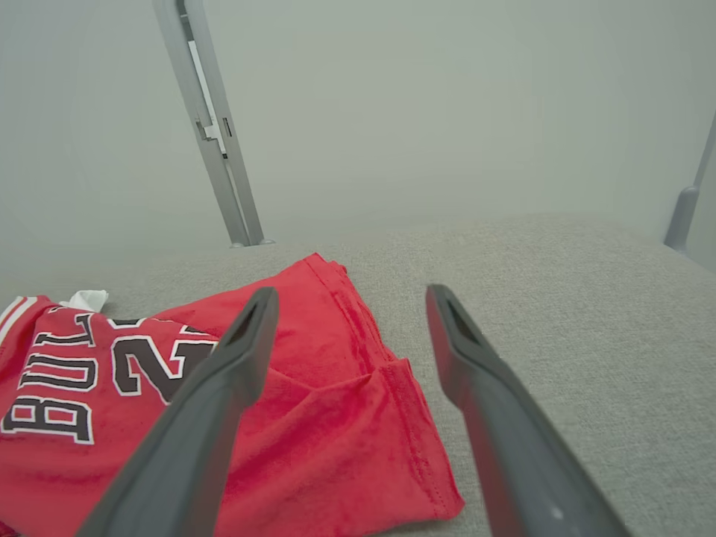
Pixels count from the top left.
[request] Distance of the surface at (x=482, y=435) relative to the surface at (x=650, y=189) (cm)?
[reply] 98.4 centimetres
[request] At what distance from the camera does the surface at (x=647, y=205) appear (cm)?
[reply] 83.2 centimetres
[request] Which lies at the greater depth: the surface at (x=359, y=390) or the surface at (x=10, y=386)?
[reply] the surface at (x=10, y=386)
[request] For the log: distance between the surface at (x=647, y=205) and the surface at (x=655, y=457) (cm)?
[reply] 83.1 centimetres
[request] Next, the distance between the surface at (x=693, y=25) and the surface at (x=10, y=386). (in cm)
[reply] 110.8 centimetres
